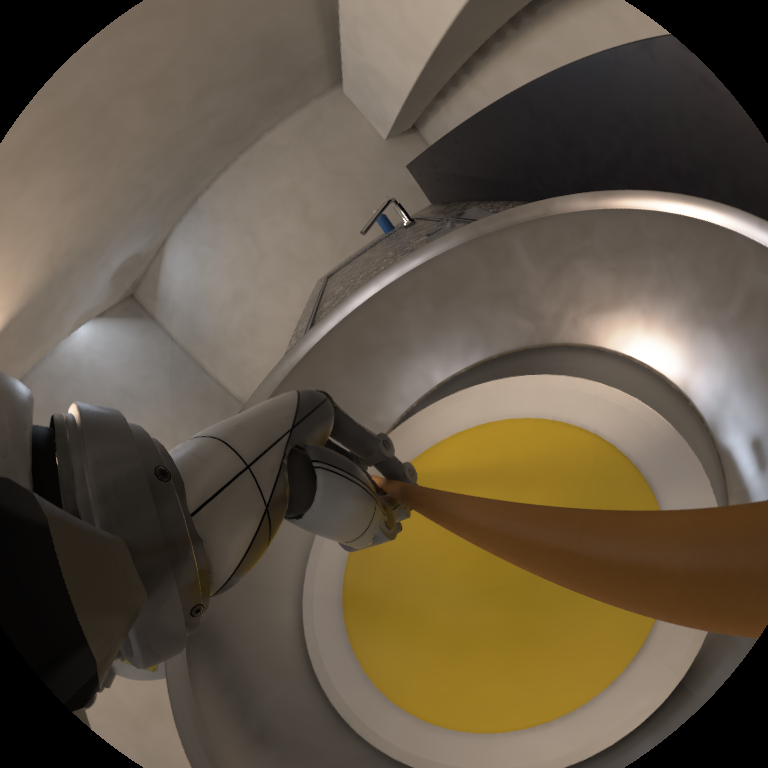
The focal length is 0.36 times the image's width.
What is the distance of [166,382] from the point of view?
2.579 m

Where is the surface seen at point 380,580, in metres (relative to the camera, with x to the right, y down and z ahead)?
(-0.003, 0.195, 0.222)

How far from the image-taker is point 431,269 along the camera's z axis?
43.6cm

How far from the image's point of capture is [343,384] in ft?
1.450

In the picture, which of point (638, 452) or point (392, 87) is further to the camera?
point (392, 87)

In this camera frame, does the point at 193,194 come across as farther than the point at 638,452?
Yes

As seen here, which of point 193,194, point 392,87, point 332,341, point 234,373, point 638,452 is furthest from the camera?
point 234,373

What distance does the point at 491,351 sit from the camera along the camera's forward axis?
1.294 feet

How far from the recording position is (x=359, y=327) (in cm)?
46.8

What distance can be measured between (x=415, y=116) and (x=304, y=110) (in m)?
1.193

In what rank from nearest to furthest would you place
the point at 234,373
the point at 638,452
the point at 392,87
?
1. the point at 638,452
2. the point at 392,87
3. the point at 234,373

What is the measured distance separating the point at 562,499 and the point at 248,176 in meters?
3.328

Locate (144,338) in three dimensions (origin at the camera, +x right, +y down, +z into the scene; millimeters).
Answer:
(-3012, -572, 2470)

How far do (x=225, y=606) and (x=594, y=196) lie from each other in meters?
0.706

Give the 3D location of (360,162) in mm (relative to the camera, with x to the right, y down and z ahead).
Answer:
(-239, -2255, 2134)

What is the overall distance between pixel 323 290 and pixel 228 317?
2.001 meters

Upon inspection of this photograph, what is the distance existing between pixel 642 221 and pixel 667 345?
16.1 cm

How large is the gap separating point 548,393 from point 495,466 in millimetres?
94

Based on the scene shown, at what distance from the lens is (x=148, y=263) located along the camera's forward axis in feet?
7.472

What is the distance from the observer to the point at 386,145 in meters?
2.040

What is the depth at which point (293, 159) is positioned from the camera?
2017mm

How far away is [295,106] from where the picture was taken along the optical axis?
1.595m

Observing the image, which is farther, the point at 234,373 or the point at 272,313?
the point at 234,373
